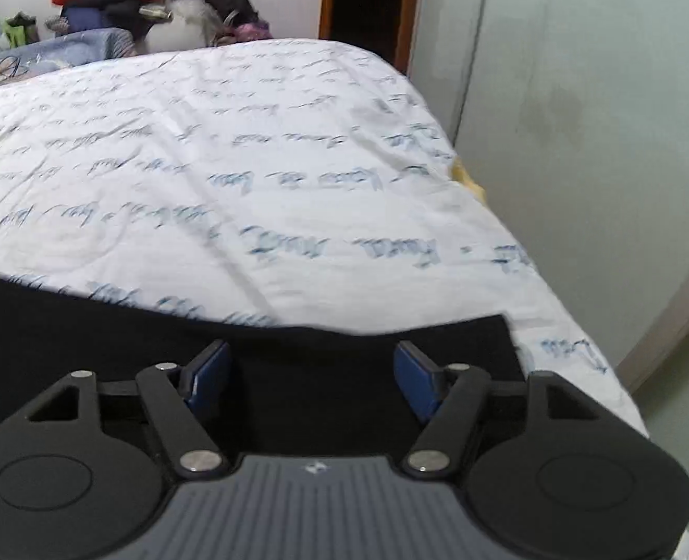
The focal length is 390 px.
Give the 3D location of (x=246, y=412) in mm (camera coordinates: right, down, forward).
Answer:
(-35, 49, 133)

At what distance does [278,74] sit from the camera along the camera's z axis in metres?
0.427

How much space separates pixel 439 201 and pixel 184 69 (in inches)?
18.08

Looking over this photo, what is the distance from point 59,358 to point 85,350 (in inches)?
0.57

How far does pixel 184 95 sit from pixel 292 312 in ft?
1.134

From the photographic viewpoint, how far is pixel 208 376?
0.338 ft

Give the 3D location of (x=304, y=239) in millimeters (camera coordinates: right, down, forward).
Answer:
(-21, -21, 199)

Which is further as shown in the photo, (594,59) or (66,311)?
(594,59)

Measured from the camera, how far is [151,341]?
0.146 m

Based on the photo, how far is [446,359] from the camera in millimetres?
146

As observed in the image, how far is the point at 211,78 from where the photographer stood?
0.428 meters

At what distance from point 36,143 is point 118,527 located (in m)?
0.438

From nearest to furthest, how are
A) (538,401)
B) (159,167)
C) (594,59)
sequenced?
(538,401) < (159,167) < (594,59)

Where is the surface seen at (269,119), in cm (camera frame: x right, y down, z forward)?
(-6.4, -13.9, 31.3)

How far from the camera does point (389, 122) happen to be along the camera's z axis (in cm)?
30.3

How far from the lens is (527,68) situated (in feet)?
1.766

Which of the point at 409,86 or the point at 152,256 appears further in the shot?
the point at 409,86

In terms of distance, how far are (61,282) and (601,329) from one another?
526mm

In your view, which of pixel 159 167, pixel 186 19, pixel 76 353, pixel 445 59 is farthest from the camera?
pixel 186 19

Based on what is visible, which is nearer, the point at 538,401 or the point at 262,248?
the point at 538,401

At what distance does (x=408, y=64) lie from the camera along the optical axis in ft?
4.777

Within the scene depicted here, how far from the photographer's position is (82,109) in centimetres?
36.9
